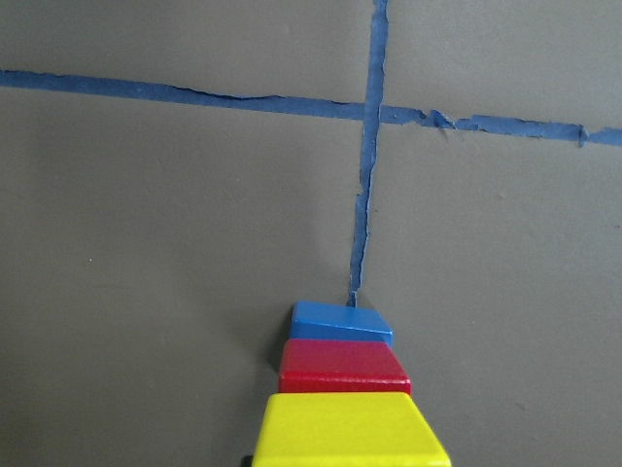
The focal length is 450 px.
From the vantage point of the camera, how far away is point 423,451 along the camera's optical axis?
0.13 meters

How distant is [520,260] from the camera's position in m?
0.27

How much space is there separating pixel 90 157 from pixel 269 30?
0.13 metres

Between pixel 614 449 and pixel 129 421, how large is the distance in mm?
292

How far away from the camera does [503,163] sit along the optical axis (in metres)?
0.27

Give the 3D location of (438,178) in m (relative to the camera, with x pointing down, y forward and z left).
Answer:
(-0.034, 0.265, -0.074)

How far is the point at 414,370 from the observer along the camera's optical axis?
0.27m

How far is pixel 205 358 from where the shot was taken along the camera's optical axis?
0.870 feet

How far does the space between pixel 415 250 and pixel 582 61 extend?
14.8 centimetres

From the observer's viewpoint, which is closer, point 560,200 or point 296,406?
point 296,406

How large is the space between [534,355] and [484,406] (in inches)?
1.66

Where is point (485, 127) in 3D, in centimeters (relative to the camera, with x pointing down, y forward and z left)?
(-6.3, 26.4, -10.2)

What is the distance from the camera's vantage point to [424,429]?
5.44 inches

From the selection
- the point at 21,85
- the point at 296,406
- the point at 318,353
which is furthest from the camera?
the point at 21,85

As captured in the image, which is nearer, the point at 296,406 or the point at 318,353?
the point at 296,406

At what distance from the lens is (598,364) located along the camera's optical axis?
27.1 cm

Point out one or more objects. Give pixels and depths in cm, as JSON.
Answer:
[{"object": "yellow block", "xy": [349, 428], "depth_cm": 13.9}]

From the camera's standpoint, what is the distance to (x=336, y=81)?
26.1 centimetres
